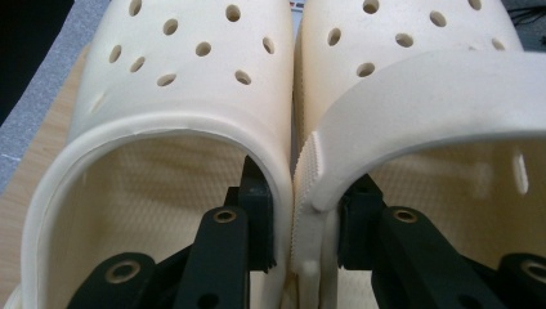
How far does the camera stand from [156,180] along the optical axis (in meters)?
0.137

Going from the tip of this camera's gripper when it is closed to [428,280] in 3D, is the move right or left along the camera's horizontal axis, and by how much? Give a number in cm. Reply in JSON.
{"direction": "right", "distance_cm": 2.0}

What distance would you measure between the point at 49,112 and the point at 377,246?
0.536 meters

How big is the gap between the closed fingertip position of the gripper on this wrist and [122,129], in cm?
6.4

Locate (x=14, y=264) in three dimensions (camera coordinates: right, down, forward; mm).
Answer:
(-348, 149, 376)

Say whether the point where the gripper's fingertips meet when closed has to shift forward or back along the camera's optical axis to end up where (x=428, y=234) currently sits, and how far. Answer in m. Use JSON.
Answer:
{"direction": "back", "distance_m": 0.048}

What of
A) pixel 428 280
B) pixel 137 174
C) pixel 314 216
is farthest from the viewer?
pixel 137 174

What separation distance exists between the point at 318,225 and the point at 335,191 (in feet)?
0.040

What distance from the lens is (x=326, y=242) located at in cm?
7.9

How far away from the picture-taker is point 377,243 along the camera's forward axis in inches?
2.89

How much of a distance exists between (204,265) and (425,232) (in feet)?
0.166

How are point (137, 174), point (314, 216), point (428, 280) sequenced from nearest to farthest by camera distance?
point (428, 280)
point (314, 216)
point (137, 174)

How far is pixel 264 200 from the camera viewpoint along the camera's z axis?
3.03 inches

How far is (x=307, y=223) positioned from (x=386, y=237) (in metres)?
0.020

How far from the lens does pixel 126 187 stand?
0.128 m

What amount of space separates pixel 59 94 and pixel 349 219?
533 mm

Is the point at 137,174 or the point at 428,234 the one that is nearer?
the point at 428,234

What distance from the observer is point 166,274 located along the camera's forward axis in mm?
63

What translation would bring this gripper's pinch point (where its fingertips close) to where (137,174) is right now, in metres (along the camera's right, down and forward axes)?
(-0.074, 0.003, 0.021)

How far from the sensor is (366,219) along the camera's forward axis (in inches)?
3.00

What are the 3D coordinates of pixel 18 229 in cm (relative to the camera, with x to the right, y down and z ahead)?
(-35.5, 10.6, 39.0)

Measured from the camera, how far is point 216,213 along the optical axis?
0.075 meters

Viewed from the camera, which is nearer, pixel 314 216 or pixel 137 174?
pixel 314 216

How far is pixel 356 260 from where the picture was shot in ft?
0.260

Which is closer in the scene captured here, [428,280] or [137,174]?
[428,280]

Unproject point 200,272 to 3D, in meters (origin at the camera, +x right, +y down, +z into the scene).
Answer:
(-0.014, 0.023, 0.055)
